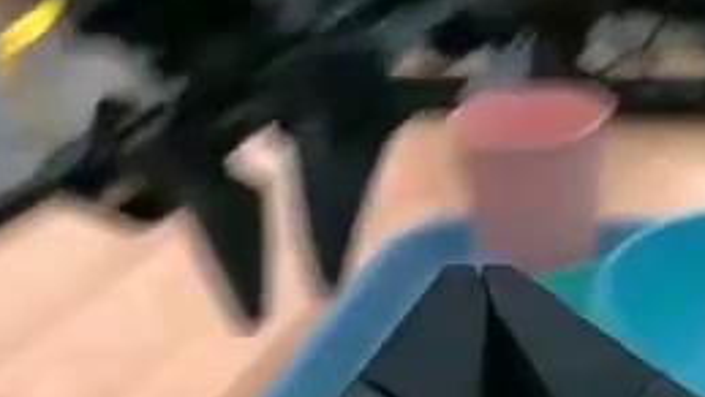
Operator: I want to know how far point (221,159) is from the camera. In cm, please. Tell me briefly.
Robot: The range from the camera to point (221,159) is 32.4 cm.
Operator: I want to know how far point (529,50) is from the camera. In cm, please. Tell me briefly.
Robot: The range from the camera to point (529,50) is 75.8 cm.
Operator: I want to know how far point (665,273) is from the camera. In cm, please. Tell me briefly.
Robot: The range from the camera to point (665,273) is 35.3 cm.
